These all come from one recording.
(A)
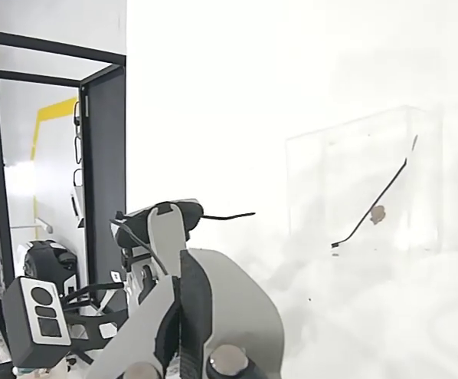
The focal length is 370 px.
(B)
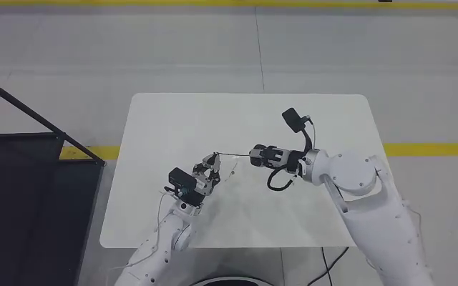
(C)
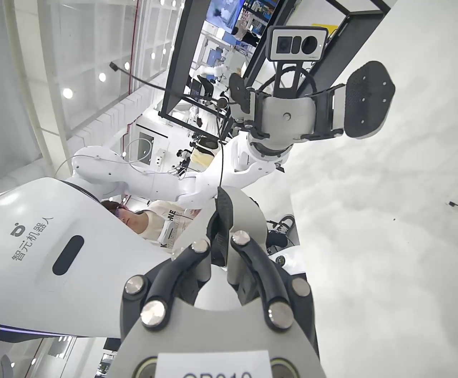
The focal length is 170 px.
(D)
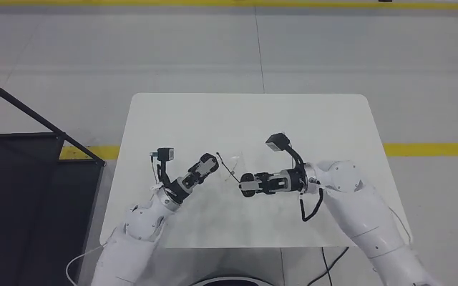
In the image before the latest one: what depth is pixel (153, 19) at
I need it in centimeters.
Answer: 379.2 cm
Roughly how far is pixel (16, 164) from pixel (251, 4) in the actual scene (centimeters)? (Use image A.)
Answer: 415.3 cm
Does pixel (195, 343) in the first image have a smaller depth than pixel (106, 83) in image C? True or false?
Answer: true
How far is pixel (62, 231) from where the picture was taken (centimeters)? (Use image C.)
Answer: 28.8 cm
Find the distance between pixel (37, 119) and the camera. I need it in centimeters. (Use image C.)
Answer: 266.3 cm
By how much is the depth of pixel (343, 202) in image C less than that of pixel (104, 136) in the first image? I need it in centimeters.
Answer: 91.7 cm
